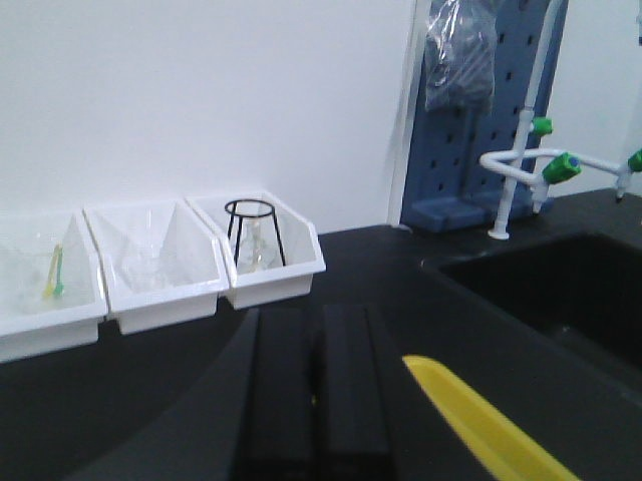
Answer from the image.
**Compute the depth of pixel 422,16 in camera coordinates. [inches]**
36.9

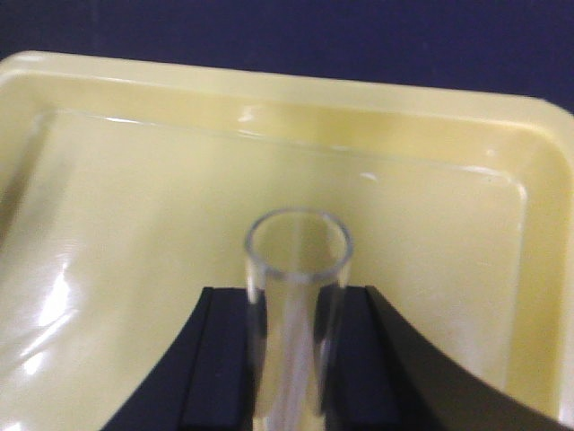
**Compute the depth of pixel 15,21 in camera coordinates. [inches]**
12.6

